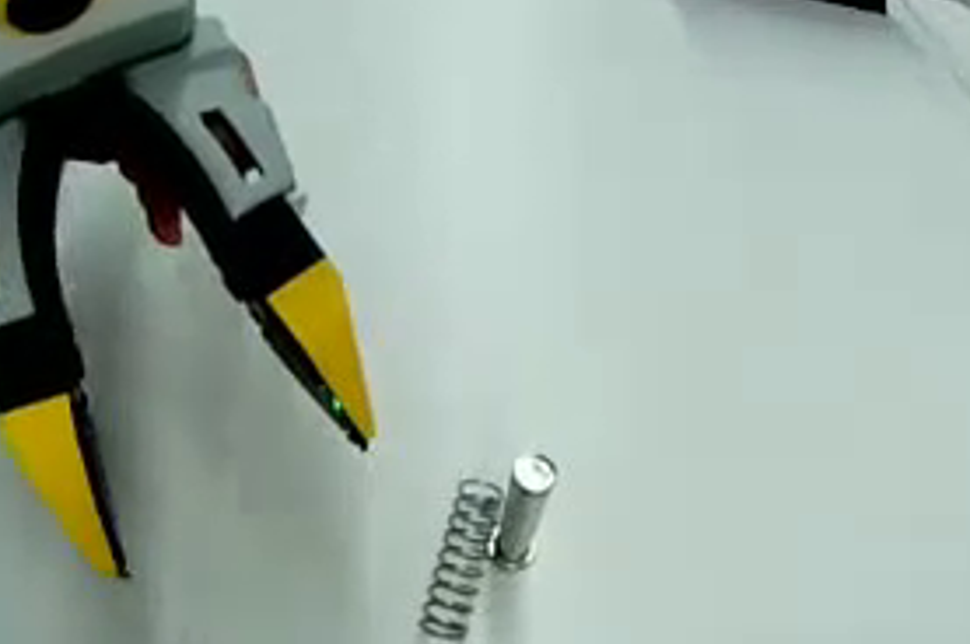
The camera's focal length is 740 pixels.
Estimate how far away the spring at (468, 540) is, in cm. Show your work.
True size: about 5.5 cm
Edge pixels: (440, 640), (485, 481)
Size in the image = sqrt((485 - 440)^2 + (640 - 481)^2) = 165 px
Depth = focal length * true size / size in the image = 740 * 5.5 / 165 = 24.7 cm
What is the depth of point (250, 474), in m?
0.244
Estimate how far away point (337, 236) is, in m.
0.304
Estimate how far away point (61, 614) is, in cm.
20.7
